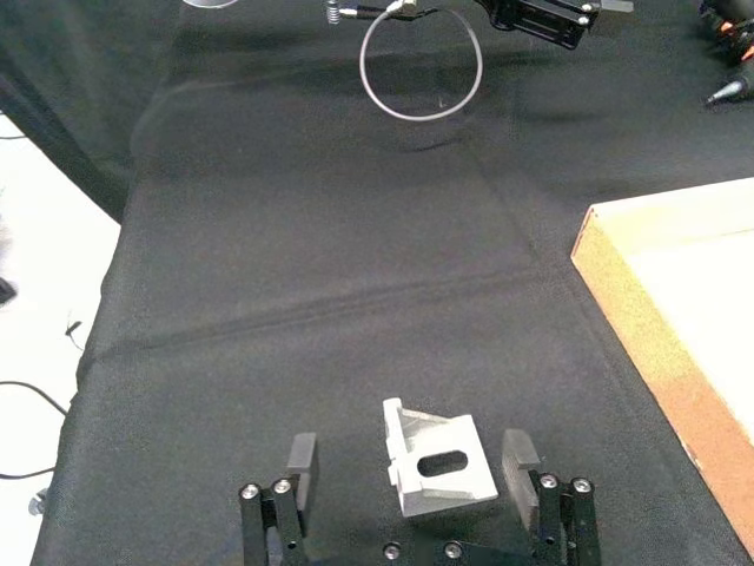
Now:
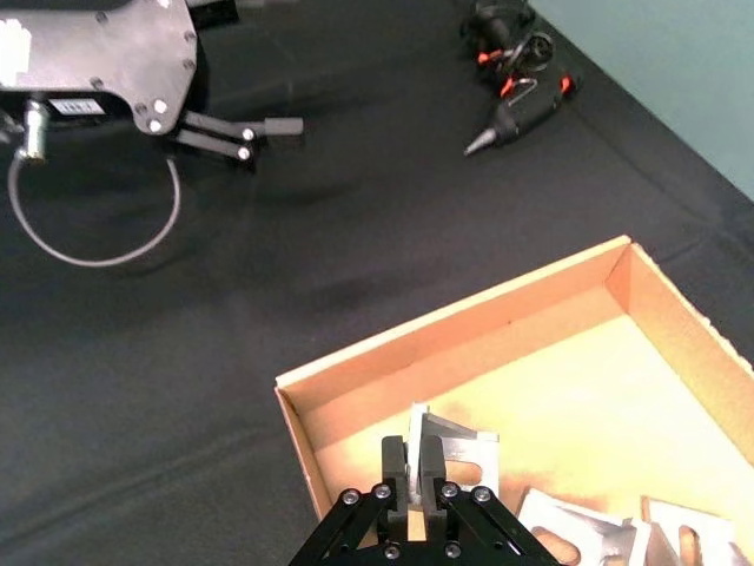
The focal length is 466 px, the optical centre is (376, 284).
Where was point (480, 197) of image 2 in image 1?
[725, 137]
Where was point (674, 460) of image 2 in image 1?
out of view
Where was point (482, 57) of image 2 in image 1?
[726, 25]
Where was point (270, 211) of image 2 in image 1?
[526, 123]
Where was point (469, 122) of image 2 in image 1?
[708, 82]
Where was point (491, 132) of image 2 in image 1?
[737, 84]
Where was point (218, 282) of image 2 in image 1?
[486, 164]
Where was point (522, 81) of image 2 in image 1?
out of view
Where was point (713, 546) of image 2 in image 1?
out of view
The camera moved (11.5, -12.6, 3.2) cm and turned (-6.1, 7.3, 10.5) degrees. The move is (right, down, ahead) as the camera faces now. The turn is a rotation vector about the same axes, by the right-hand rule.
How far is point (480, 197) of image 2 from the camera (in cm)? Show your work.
Same point in image 1: (725, 137)
Lens distortion: small
Without the rotation = (725, 137) rotated by (6.1, -7.3, -10.5) degrees = (619, 40)
Disparity in y = 40 - 197 = -157 px
Pixels from centre = 40 - 284 = -244 px
Depth = (focal length · move down - pixels from centre · move ahead) / disparity = (466 · (-12.6) - (-244) · 3.2) / (-157) = (-5871.6 - (-780.8)) / (-157) = -5090.8 / (-157) = 32.4 cm
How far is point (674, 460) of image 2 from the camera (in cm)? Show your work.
Same point in image 1: out of view, so can't triangulate
Depth ≈ 22.5 cm
